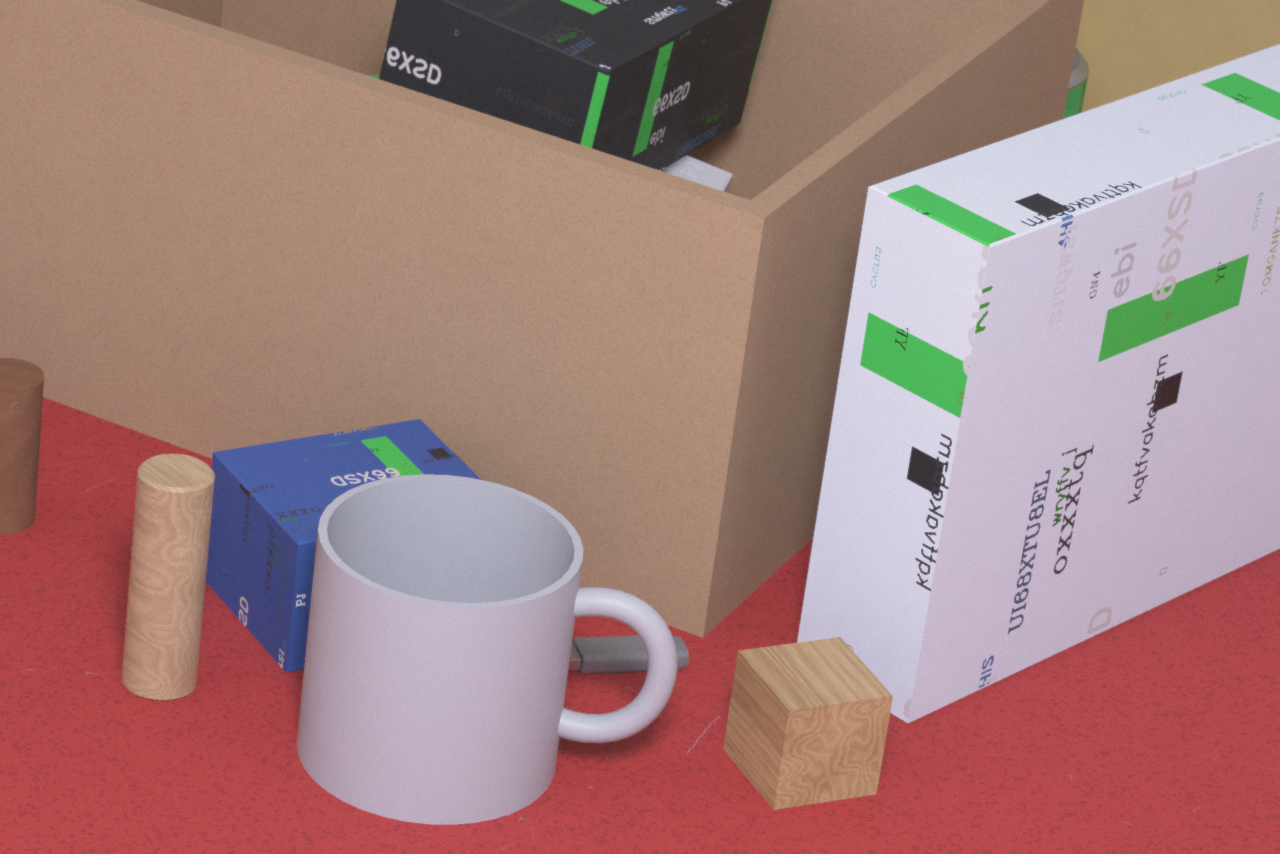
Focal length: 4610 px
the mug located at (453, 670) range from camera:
1.52 m
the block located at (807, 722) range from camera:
1.57 m
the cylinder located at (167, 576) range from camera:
1.57 m
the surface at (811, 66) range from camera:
1.91 m
